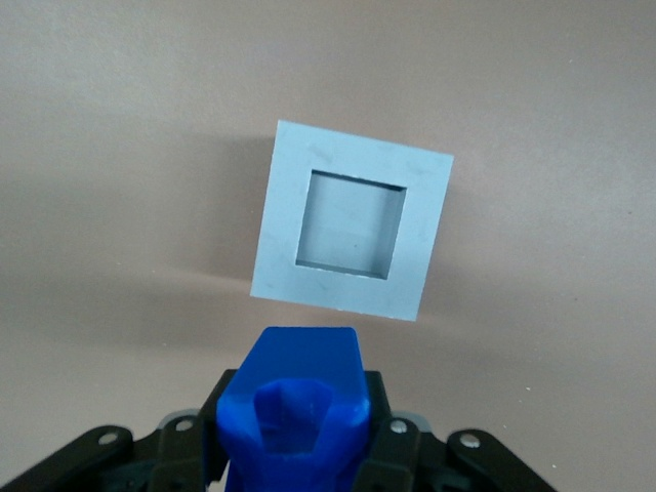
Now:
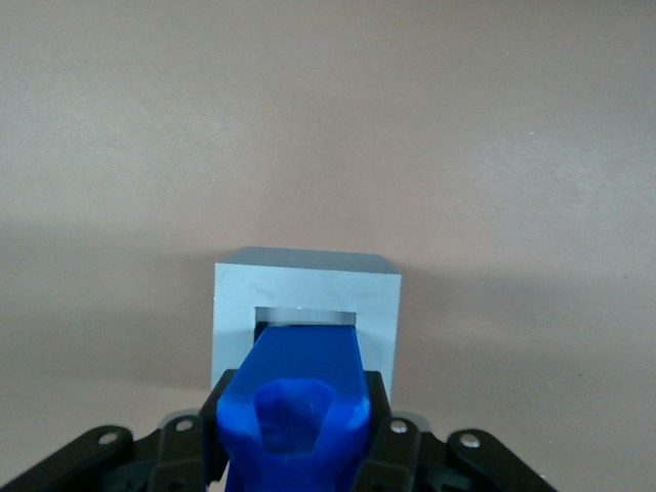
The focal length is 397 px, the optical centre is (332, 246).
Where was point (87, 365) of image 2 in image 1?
[108, 239]
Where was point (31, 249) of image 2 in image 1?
[59, 109]
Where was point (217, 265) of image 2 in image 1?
[280, 123]
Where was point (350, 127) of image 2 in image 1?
[401, 29]
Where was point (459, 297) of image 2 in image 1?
[480, 213]
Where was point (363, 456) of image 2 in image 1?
on the gripper
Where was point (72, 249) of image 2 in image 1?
[104, 115]
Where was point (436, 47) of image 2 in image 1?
out of view
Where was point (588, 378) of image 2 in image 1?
[582, 304]
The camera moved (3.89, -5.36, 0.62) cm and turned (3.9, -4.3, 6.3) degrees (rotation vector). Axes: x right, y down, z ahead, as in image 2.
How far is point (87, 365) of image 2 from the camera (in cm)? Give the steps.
In image 1: (108, 239)
Lens distortion: small
Corrected for the turn = (108, 239) rotated by (-3.9, 4.3, -6.3) degrees = (147, 288)
Parallax in y = 288 − 365 = -77 px
Pixels from centre = 288 − 246 = 42 px
Depth = (focal length × move down − pixels from centre × move ahead) ÷ parallax = (397 × (-5.36) − 42 × 0.62) ÷ (-77) = (-2127.92 − 26.04) ÷ (-77) = -2153.96 ÷ (-77) = 28.0 cm
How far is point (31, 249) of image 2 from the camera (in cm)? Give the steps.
In image 1: (59, 109)
Lens distortion: small
Corrected for the turn = (59, 109) rotated by (-3.9, 4.3, -6.3) degrees = (94, 171)
Parallax in y = 171 − 249 = -78 px
Pixels from centre = 171 − 246 = -75 px
Depth = (focal length × move down − pixels from centre × move ahead) ÷ parallax = (397 × (-5.36) − (-75) × 0.62) ÷ (-78) = (-2127.92 − (-46.5)) ÷ (-78) = -2081.42 ÷ (-78) = 26.7 cm
